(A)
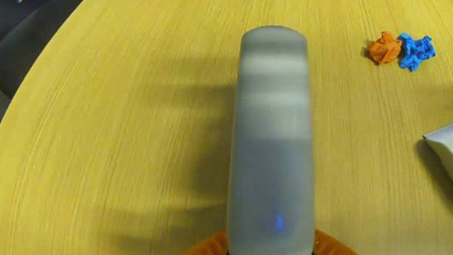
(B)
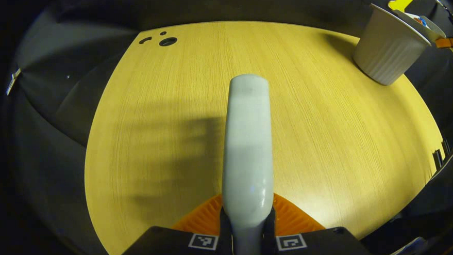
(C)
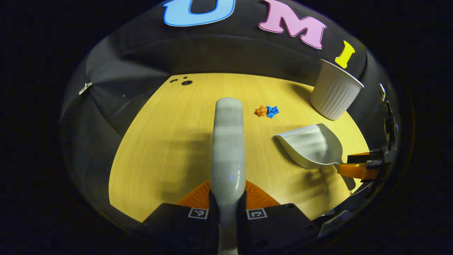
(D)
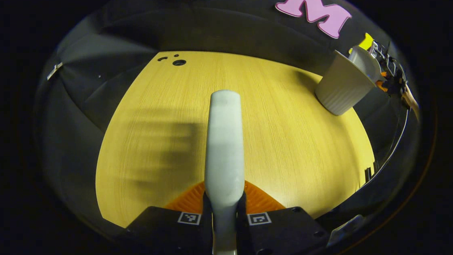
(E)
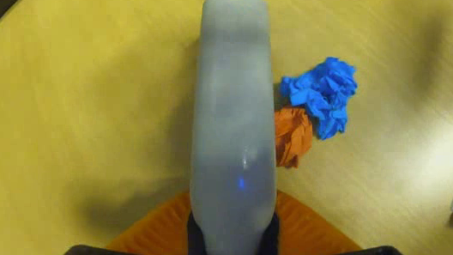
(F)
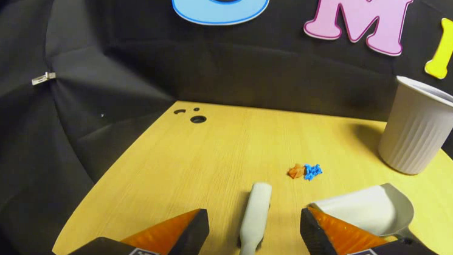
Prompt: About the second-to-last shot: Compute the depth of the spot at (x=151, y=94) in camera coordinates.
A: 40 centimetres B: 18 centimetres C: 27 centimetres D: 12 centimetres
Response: B

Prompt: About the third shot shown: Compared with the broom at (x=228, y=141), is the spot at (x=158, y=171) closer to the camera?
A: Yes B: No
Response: B

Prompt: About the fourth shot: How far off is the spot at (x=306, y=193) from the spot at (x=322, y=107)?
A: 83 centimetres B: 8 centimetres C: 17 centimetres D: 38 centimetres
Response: D

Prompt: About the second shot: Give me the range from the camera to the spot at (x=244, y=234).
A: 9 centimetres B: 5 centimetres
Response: A

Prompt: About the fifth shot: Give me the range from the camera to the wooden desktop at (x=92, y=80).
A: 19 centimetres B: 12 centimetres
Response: A

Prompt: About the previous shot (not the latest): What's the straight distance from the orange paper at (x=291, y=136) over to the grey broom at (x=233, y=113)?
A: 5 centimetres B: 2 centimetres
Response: A

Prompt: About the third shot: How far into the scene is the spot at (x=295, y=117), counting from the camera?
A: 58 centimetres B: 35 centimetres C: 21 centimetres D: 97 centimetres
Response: B

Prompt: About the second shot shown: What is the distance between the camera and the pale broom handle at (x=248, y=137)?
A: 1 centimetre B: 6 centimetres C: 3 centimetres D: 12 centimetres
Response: D

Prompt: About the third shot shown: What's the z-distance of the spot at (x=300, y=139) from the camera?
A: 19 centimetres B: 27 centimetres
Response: B

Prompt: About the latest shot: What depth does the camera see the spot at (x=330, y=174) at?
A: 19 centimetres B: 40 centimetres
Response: B

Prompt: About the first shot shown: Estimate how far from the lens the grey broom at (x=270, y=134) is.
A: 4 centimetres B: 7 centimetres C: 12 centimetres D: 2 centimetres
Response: C

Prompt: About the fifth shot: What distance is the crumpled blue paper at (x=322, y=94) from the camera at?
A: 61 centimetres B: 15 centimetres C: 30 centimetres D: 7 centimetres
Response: B

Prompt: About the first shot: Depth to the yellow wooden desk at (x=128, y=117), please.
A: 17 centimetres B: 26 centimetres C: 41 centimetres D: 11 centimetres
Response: B

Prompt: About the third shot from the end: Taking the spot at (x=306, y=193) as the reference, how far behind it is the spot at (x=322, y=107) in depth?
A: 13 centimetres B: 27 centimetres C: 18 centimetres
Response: C

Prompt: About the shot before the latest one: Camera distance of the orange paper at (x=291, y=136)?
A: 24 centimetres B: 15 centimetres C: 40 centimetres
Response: B

